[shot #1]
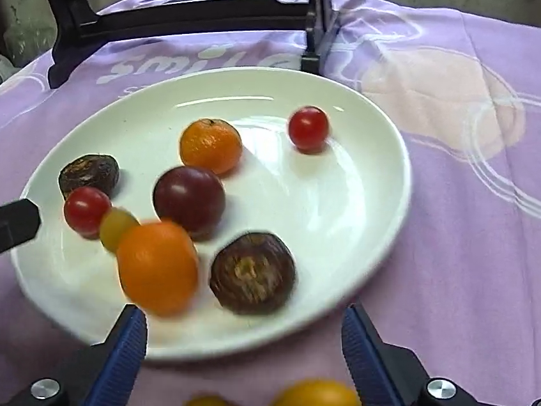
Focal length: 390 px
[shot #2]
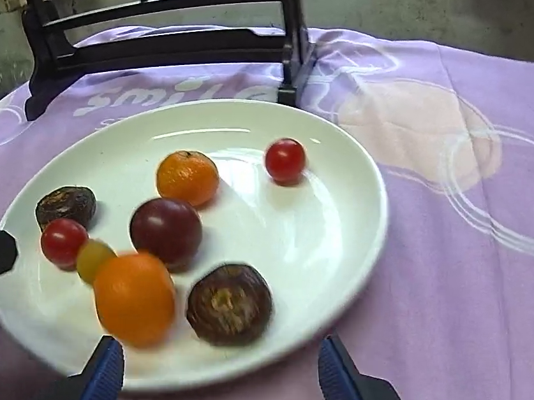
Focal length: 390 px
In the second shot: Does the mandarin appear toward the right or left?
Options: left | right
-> left
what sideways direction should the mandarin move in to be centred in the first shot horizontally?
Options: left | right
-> right
